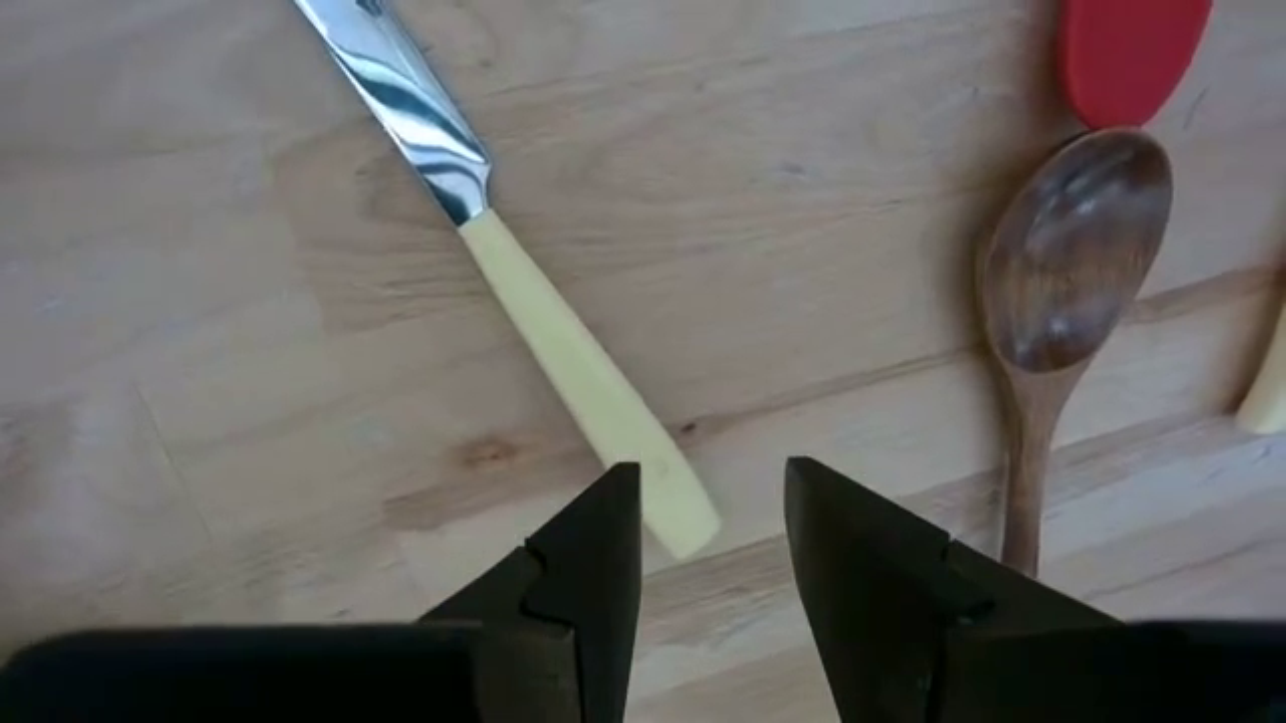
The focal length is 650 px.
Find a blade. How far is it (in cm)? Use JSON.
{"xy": [439, 167], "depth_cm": 15.0}
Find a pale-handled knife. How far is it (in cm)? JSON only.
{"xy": [431, 123], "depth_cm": 14.7}
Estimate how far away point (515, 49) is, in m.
0.148
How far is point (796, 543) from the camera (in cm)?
9.9
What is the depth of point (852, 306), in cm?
18.8
